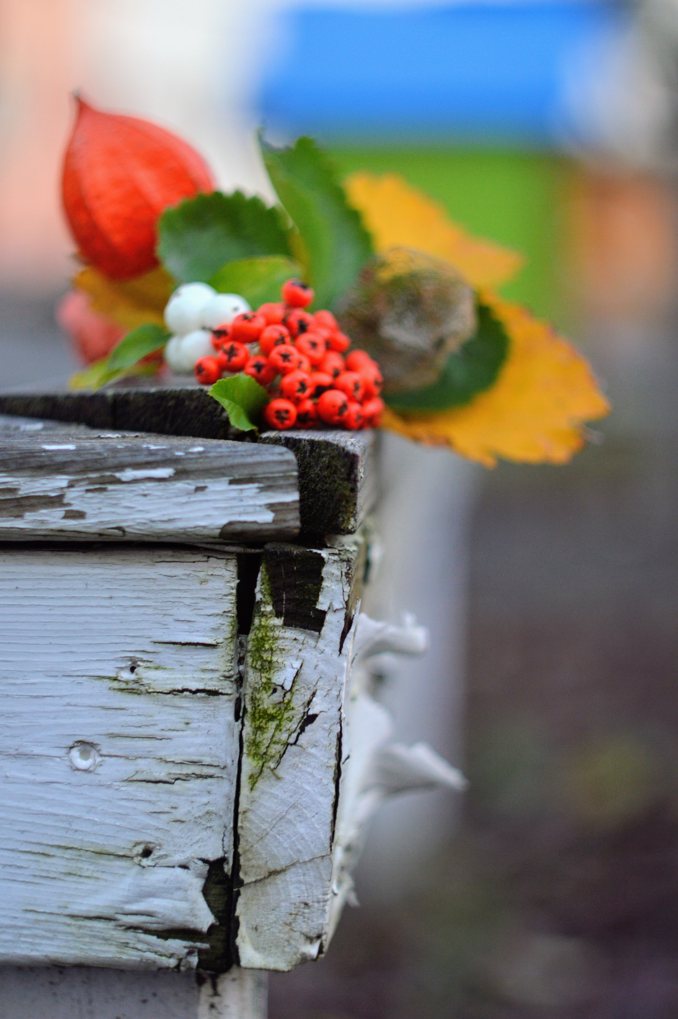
- need distance the orange physalis lantern @ (123, 188) to the wooden plank @ (292, 752)
A) 19.7 cm B) 6.1 cm C) 11.0 cm
- A
- Is the orange physalis lantern @ (123, 188) farther from the camera than the wooden plank @ (292, 752), or is it the other way around?
A) the wooden plank B) the orange physalis lantern
- B
- Range to the yellow autumn leaf @ (518, 399)?
A) 42.4 cm B) 27.0 cm
- A
- Compute the depth of the surface at (95, 575) in camera coordinates.
A) 17.5 cm B) 32.5 cm C) 60.3 cm D) 111.7 cm
- B
- camera to the surface at (202, 666) distance pls
A) 85.9 cm B) 32.5 cm C) 52.8 cm
- B
- i need the depth for the surface at (161, 420)
A) 345.4 cm B) 161.6 cm C) 35.4 cm D) 75.6 cm
- C
